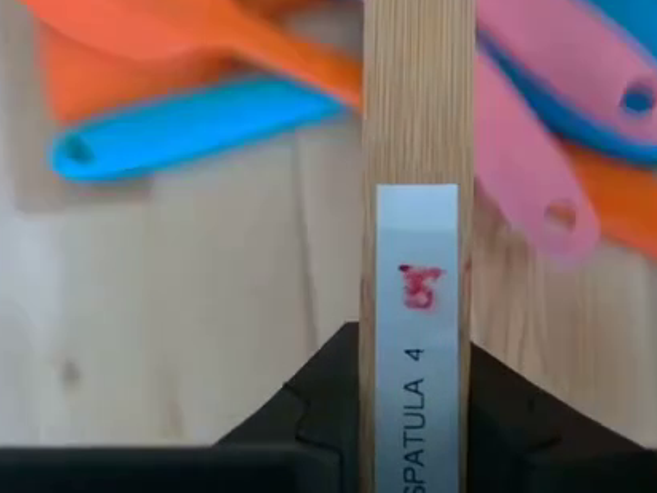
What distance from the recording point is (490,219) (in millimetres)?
136

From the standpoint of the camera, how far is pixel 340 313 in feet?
0.470

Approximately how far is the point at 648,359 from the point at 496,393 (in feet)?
0.274

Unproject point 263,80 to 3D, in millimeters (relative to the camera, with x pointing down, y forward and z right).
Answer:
(-44, 141, -17)

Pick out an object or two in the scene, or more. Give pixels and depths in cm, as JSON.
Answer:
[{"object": "handle", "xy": [417, 174], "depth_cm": 7.3}]

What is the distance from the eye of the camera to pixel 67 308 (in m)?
0.159

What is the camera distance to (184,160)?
0.148 metres

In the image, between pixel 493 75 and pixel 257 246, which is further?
pixel 257 246

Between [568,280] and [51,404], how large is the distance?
155 mm

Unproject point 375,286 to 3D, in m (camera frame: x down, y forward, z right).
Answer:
(0.006, 0.073, 0.007)

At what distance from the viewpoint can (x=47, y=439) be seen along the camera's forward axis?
160 millimetres

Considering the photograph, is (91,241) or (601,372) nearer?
(601,372)

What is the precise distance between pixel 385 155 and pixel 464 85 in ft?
0.051

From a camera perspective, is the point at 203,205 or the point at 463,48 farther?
the point at 203,205

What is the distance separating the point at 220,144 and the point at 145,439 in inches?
3.51

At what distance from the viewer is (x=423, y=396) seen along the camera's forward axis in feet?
0.230

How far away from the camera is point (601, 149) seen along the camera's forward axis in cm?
12.0

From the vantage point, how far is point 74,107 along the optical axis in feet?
0.504
